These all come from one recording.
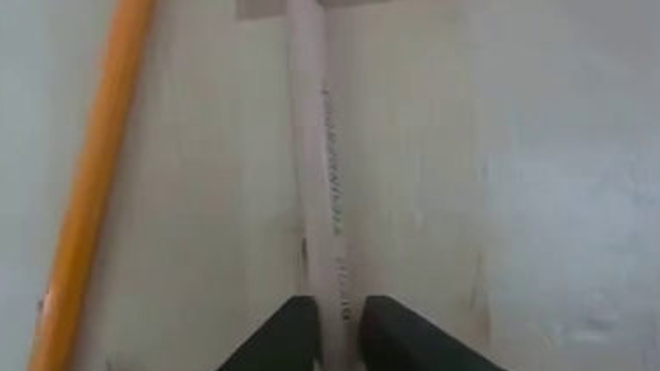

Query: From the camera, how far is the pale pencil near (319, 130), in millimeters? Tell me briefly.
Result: Maybe 111 mm.
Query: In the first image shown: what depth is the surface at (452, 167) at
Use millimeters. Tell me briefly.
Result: Close to 108 mm.
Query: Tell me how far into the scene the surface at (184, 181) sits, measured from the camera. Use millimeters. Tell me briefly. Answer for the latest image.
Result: Estimated at 112 mm.
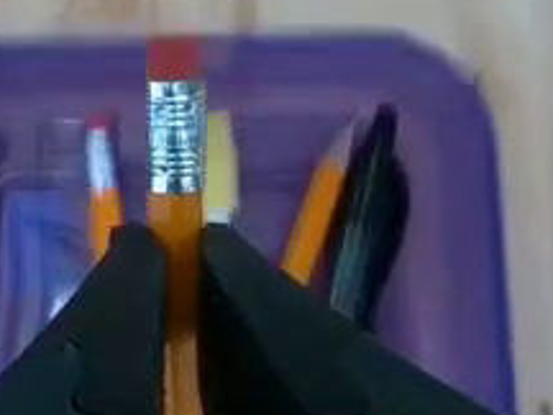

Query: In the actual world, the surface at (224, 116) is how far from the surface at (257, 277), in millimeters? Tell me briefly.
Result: Close to 109 mm.
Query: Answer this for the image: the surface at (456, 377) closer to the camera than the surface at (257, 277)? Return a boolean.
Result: false
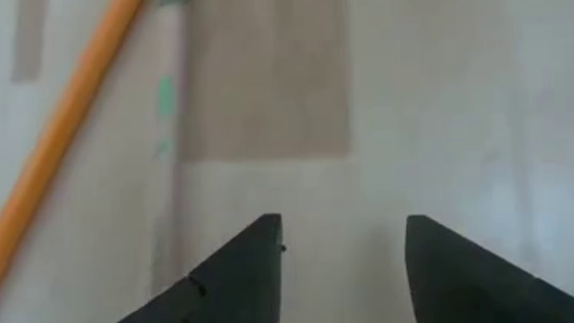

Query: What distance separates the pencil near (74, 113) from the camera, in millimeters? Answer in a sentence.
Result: It's 141 mm away.
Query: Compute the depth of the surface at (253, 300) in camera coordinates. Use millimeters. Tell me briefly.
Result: Approximately 71 mm.
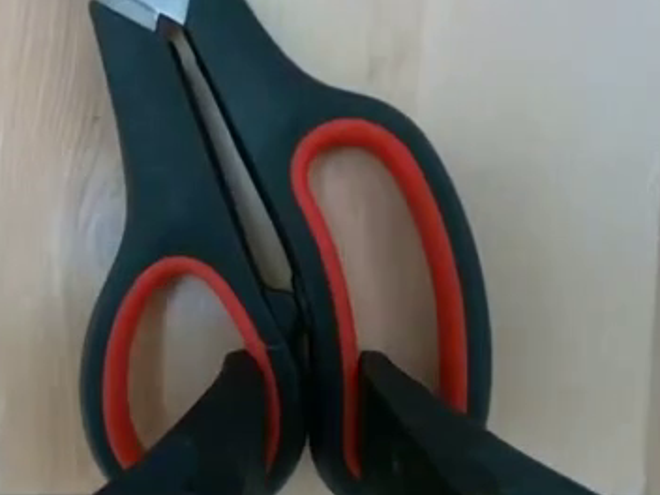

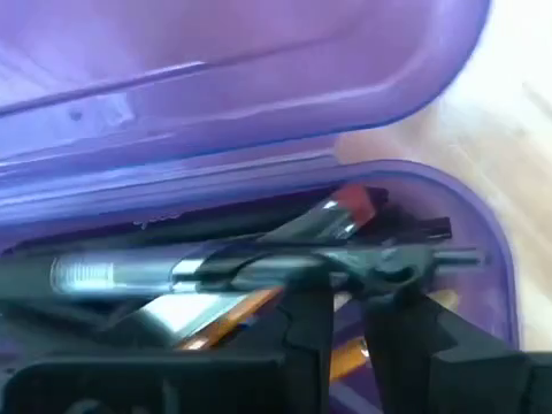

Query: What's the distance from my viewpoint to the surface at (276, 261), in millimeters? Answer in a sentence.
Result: That's 97 mm.
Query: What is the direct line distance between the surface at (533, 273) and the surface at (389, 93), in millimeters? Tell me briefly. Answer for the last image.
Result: About 65 mm apart.
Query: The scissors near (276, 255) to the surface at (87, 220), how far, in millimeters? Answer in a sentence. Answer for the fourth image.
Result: That's roughly 35 mm.
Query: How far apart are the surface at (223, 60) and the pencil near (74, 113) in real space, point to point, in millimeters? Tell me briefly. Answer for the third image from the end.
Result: Approximately 45 mm.
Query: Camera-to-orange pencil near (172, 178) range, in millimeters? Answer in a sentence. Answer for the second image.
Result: The orange pencil near (172, 178) sits about 99 mm away.
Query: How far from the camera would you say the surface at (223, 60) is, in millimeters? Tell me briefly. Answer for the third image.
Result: 141 mm or so.
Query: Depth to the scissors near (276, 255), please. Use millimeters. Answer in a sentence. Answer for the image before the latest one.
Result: It's about 102 mm away.
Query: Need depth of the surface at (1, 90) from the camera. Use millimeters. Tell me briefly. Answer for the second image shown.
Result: 183 mm, roughly.
